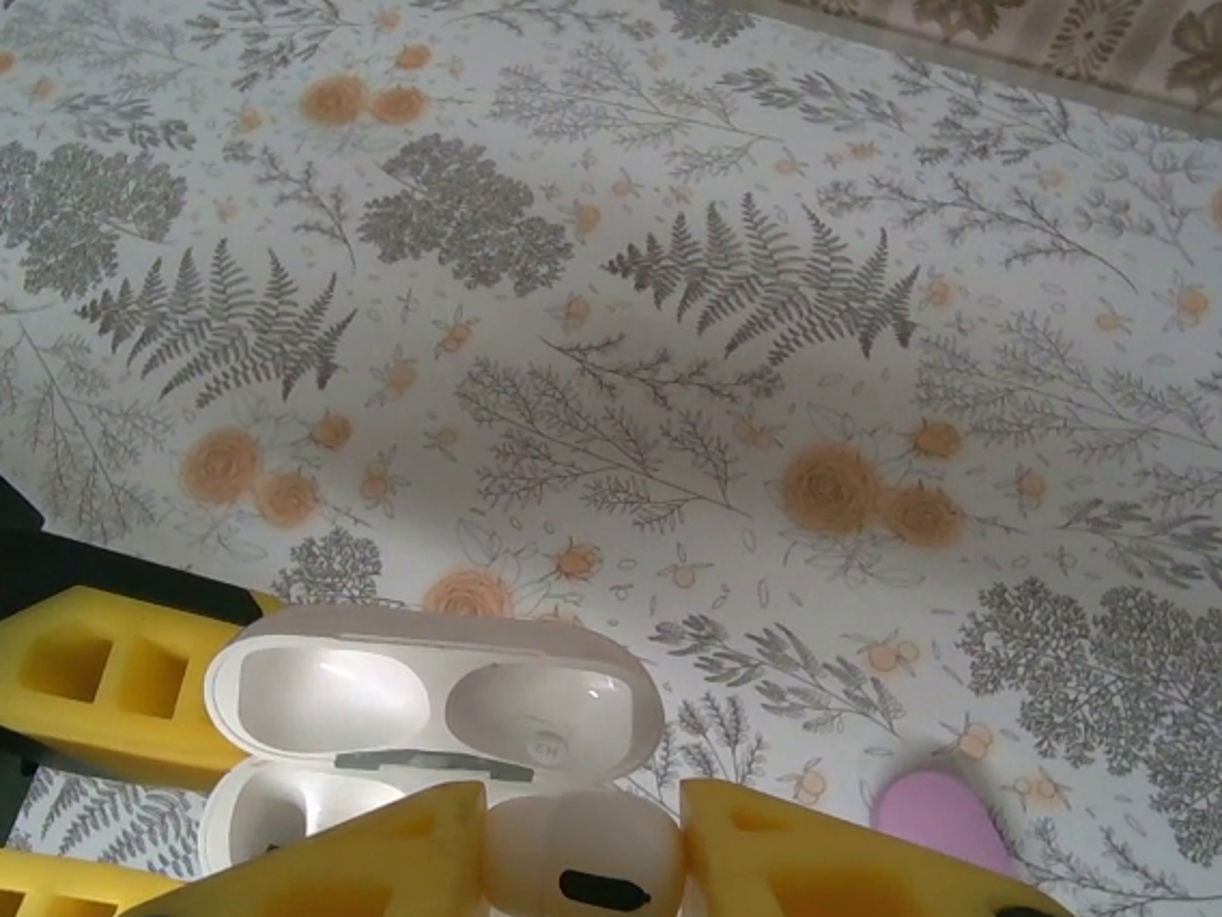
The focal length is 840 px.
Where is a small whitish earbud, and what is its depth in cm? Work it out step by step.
Position in the image: (588, 866)
Endpoints: (485, 885), (683, 885)
Span in the image = 683 - 485 = 198 px
Physical span: about 2.0 cm
Depth = focal length * physical span / span in the image = 840 * 2.0 / 198 = 8.5 cm
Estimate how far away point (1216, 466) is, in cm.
37.0
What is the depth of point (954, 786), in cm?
31.0
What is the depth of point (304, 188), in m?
0.475
